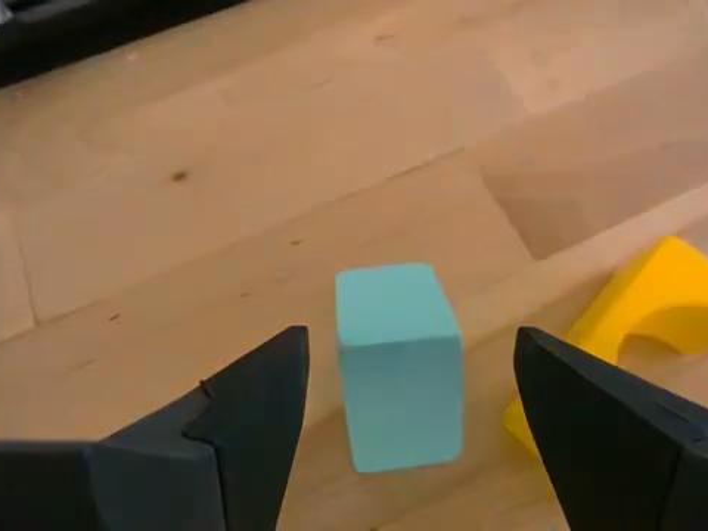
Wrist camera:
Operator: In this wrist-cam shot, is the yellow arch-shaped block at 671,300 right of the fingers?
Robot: yes
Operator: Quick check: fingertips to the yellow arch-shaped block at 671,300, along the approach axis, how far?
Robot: About 2.1 cm along the axis.
